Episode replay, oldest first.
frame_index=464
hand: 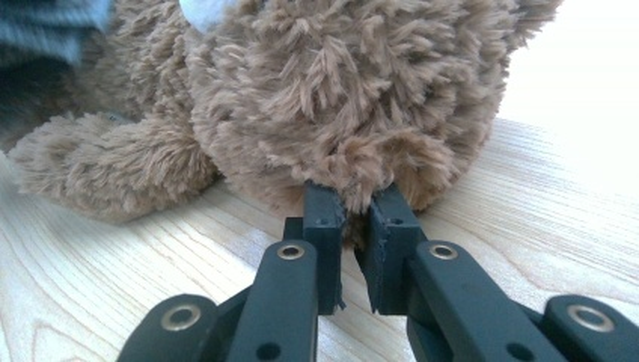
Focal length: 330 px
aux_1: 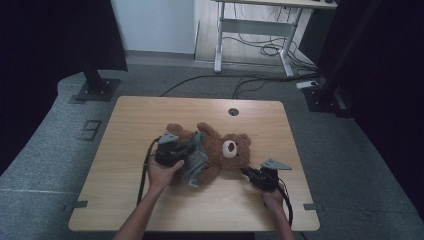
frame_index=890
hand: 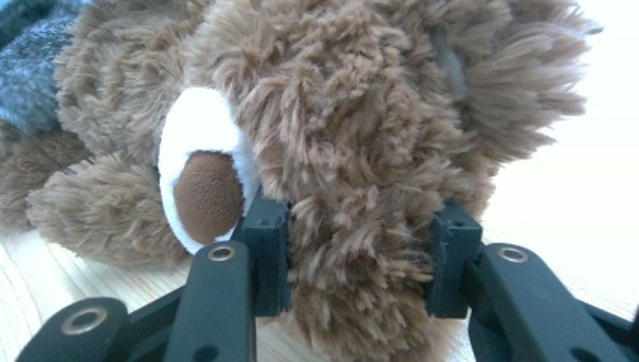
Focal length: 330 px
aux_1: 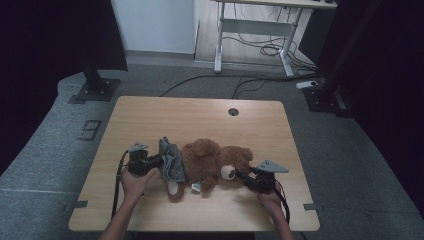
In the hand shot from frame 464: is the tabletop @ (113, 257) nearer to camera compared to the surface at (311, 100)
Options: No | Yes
No
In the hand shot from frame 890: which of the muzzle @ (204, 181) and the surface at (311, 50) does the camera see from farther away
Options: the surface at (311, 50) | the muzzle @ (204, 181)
the muzzle @ (204, 181)
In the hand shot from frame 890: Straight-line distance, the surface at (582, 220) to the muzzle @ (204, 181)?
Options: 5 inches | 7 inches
7 inches
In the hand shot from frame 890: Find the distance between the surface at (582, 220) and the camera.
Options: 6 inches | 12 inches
6 inches
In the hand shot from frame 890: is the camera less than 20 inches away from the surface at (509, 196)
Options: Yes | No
Yes
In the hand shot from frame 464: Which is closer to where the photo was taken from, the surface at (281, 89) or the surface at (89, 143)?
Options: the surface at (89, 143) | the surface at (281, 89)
the surface at (281, 89)
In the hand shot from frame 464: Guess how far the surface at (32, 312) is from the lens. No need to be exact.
6 inches
